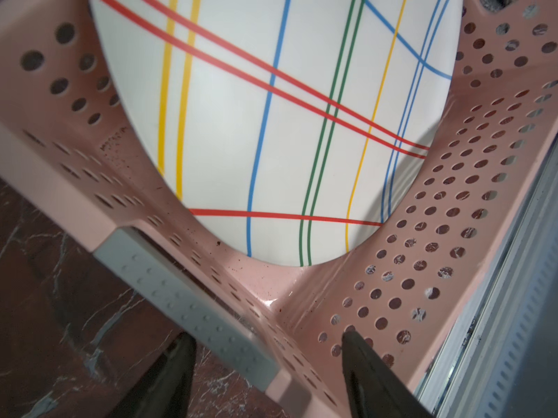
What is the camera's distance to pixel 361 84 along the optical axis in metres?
0.14

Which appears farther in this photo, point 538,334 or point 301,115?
point 538,334

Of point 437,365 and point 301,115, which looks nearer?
point 301,115

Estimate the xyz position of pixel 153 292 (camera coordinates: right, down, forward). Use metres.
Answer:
(-0.043, 0.027, 0.078)

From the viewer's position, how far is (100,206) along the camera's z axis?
0.249ft

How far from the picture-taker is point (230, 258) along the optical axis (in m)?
0.17

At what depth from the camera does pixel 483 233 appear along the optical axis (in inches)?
5.72

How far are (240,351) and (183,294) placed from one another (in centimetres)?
2.9

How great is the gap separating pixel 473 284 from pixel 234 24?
16.8 centimetres

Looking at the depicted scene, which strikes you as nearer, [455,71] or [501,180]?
[501,180]

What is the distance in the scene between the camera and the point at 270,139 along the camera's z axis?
0.405ft

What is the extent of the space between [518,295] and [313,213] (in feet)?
0.93

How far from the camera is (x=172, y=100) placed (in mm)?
89

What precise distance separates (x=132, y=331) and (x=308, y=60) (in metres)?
0.18

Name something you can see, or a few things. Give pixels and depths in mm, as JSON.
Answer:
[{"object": "basket", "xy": [458, 182], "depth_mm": 181}]

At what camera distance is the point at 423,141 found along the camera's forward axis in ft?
0.65

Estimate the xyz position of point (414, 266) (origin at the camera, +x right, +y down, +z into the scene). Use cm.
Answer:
(8.9, 3.6, 16.0)

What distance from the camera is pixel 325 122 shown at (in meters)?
0.14
